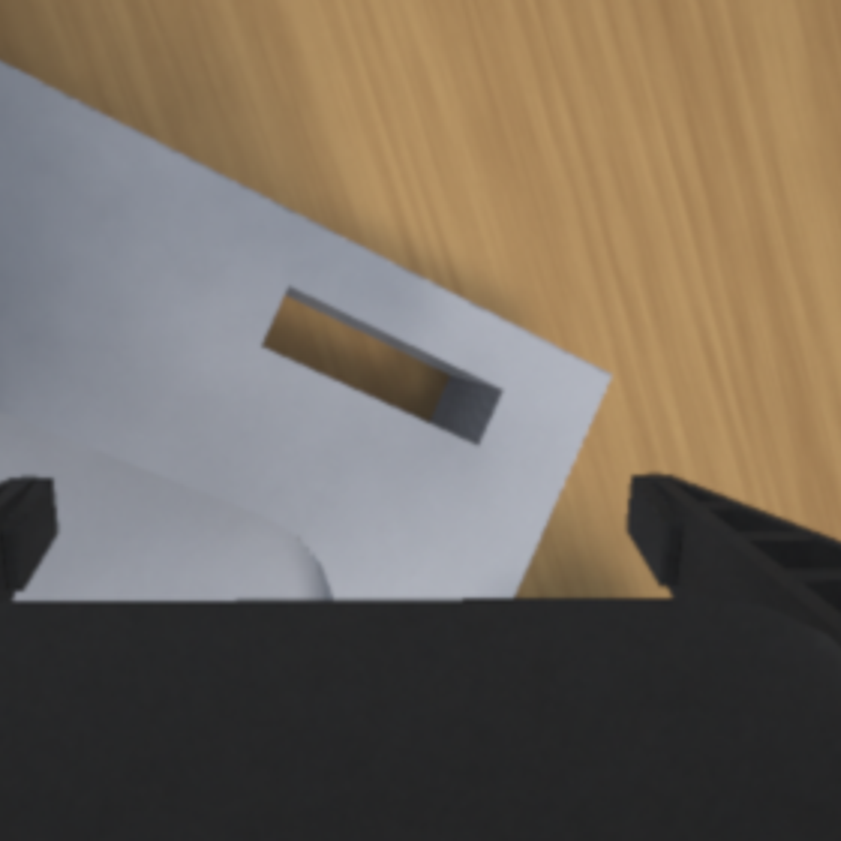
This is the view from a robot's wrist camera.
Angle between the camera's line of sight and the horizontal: 67 degrees
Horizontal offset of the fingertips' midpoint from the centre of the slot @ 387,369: 0.023 metres
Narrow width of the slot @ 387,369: 0.011 metres
